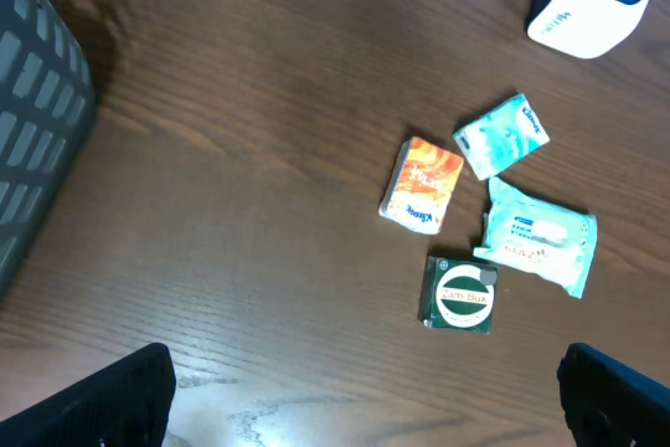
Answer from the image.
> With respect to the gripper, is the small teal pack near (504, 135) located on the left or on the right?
Right.
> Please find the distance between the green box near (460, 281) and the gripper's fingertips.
About 279 millimetres.
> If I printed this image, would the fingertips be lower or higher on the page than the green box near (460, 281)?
Lower.
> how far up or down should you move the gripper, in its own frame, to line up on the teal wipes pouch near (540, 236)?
Down: 100 millimetres.
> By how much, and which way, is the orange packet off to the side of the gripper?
Right: 44 millimetres.
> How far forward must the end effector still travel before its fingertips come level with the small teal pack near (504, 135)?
About 296 millimetres.
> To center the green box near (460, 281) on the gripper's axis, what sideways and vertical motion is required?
Right: 87 millimetres / down: 131 millimetres.
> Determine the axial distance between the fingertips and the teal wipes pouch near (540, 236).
About 256 millimetres.
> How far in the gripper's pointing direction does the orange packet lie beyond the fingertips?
About 250 millimetres.
